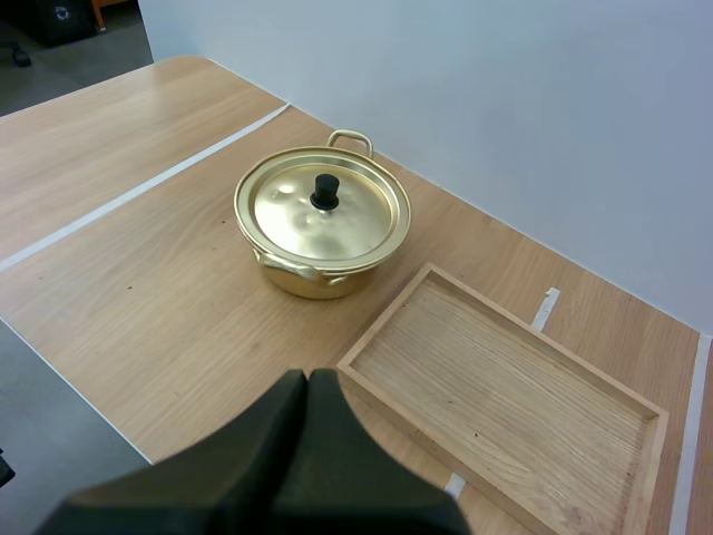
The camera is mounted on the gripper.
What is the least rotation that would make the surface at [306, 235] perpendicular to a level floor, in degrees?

80

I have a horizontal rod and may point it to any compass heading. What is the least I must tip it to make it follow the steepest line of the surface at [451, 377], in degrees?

1

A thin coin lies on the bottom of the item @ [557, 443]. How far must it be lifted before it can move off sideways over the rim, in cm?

1.6

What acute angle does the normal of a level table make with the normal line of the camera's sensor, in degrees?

40

